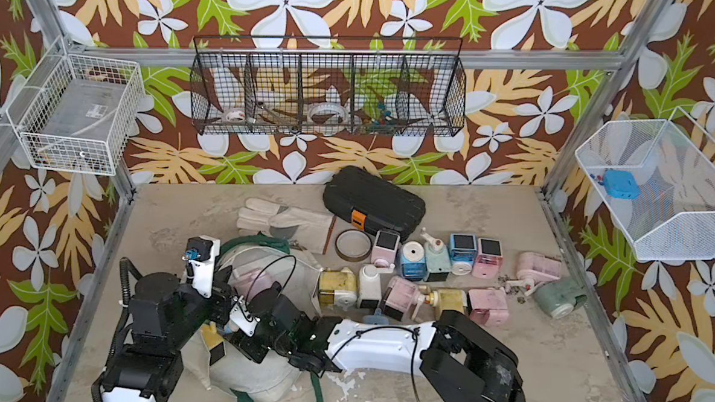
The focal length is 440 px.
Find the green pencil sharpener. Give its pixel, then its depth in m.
(438, 270), 1.000 m
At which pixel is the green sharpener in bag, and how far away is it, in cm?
(559, 297), 96.1 cm
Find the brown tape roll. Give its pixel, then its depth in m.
(352, 245), 1.111 m
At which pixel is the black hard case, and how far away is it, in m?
(371, 201), 1.129 m
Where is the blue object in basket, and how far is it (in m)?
(618, 183), 0.876 m
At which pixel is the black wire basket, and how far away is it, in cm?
(316, 86), 99.5 cm
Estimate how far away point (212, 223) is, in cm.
116.0
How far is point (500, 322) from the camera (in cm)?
95.6
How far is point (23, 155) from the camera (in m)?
0.793
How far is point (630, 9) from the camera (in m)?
0.897
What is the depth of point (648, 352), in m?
0.902
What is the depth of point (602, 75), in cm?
99.8
